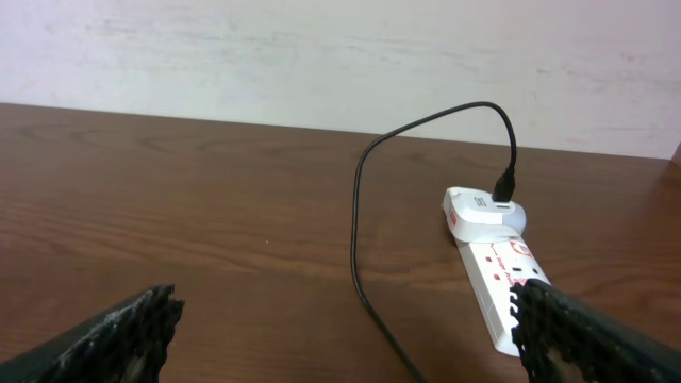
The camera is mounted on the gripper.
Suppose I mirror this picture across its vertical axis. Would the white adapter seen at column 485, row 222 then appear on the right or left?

left

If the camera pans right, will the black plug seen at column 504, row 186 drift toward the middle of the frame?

yes

